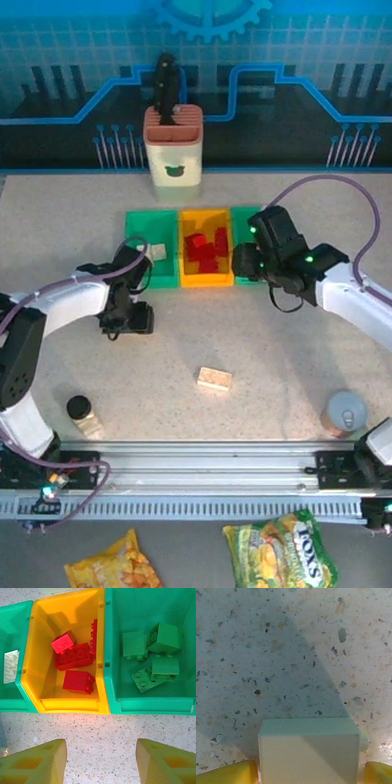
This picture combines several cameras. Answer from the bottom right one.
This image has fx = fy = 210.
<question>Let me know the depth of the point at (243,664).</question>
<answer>87 mm or so.</answer>
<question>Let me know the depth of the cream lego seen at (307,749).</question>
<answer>78 mm or so.</answer>
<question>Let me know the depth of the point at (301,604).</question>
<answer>81 mm or so.</answer>
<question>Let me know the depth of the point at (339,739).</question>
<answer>77 mm or so.</answer>
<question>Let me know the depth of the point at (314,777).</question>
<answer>80 mm or so.</answer>
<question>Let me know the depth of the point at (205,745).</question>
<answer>95 mm or so.</answer>
